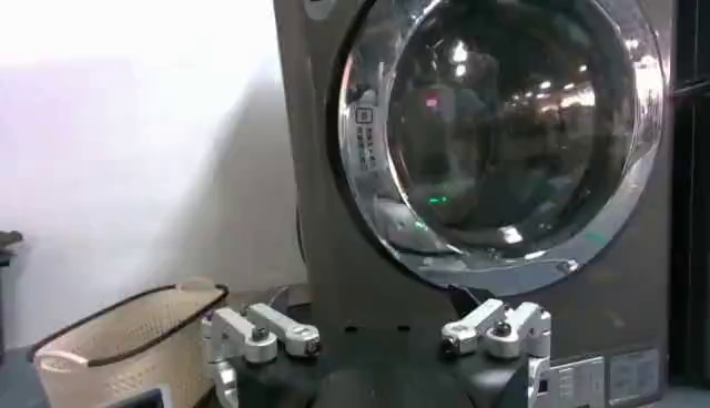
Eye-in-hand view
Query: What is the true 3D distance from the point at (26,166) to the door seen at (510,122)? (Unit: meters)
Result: I get 1.551 m.
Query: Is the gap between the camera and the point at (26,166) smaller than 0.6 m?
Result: no
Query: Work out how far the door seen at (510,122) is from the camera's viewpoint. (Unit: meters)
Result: Looks like 0.608 m.
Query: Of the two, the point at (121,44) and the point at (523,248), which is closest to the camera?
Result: Looks like the point at (523,248).
